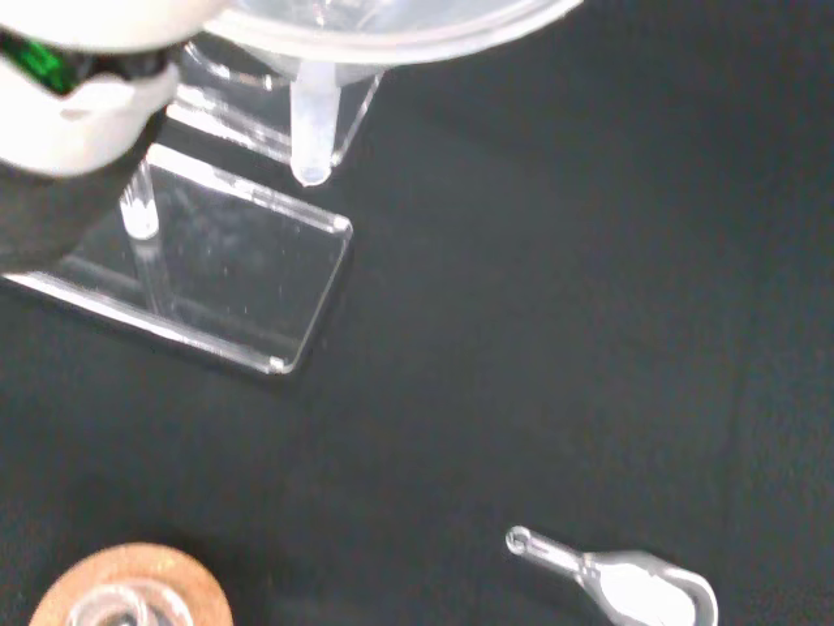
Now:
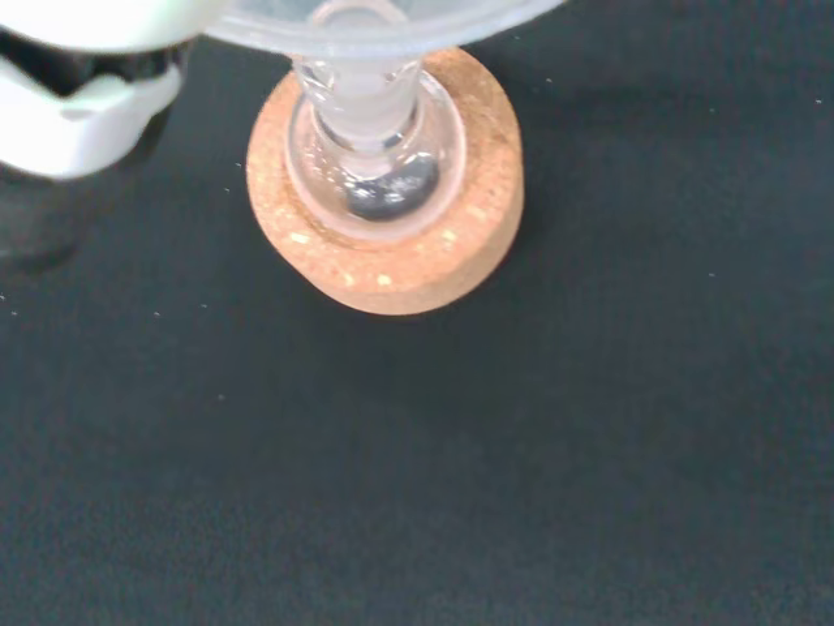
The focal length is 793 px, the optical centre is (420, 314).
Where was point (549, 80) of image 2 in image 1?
[269, 582]
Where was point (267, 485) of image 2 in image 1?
out of view
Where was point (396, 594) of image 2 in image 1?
out of view
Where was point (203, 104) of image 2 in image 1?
[5, 540]
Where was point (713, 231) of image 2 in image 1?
out of view
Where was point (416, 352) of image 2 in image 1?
out of view
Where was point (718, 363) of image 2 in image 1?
out of view
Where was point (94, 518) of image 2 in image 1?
out of view
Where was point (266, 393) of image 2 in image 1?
out of view
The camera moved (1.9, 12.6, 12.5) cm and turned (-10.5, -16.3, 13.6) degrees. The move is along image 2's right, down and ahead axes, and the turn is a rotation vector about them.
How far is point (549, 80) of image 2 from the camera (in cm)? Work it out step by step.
Same point in image 1: (269, 582)
Lens distortion: small
Corrected for the turn = (269, 582) rotated by (10.5, 16.3, -13.6) degrees = (544, 428)
Shift in y = 428 - 80 = 348 px
Pixels from centre = 428 - 314 = 114 px
Depth = (focal length * move down - pixels from centre * move ahead) / shift = (793 * 12.6 - 114 * 12.5) / 348 = (9991.8 - 1425) / 348 = 8566.8 / 348 = 24.6 cm
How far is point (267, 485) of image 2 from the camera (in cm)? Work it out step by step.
Same point in image 1: out of view, so can't triangulate
Depth by eye: about 23.4 cm
